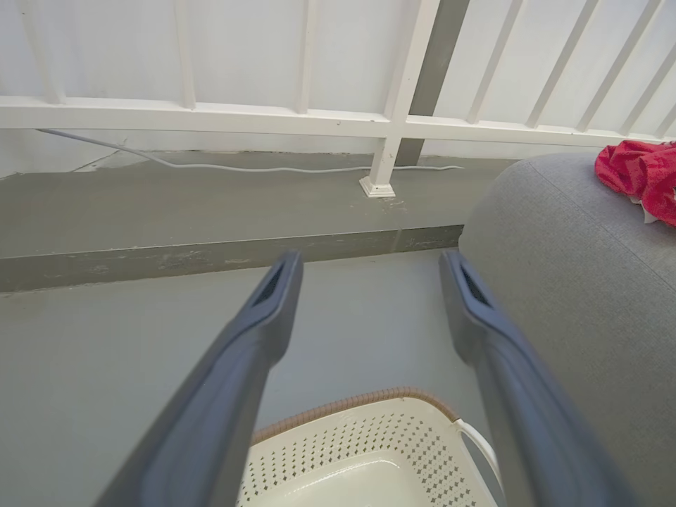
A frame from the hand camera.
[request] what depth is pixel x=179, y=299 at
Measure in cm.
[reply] around 62.5cm
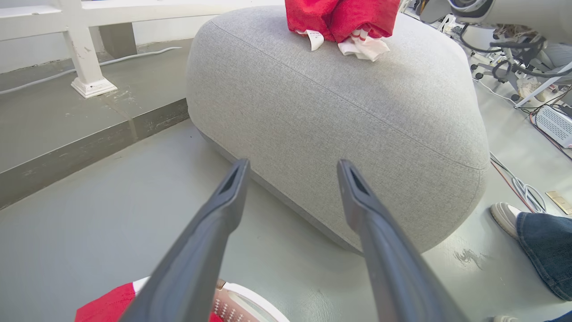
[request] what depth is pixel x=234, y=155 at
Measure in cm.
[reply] around 44.7cm
